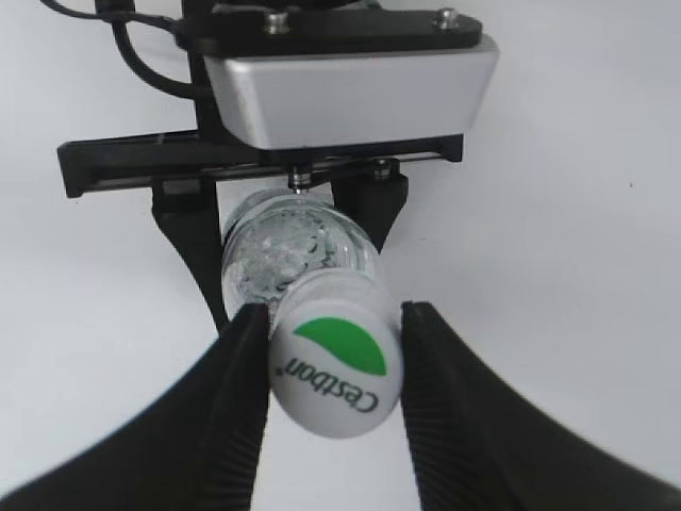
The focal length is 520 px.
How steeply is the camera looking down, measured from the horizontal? 79 deg
